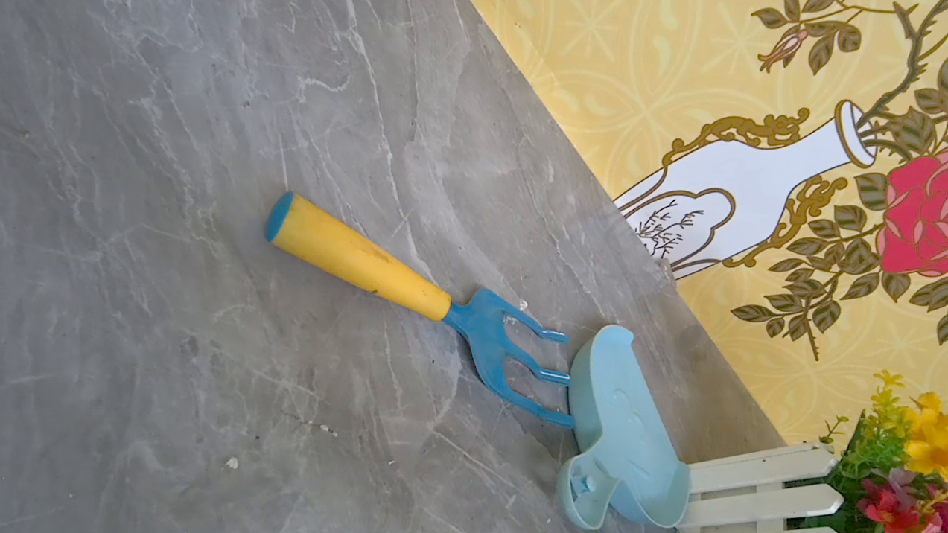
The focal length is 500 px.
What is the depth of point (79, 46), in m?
0.212
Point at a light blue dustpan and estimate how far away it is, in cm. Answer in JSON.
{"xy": [616, 449], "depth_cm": 38.5}
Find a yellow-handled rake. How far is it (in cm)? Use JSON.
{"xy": [304, 231], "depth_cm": 23.3}
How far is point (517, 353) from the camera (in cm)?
33.0
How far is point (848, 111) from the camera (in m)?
0.440
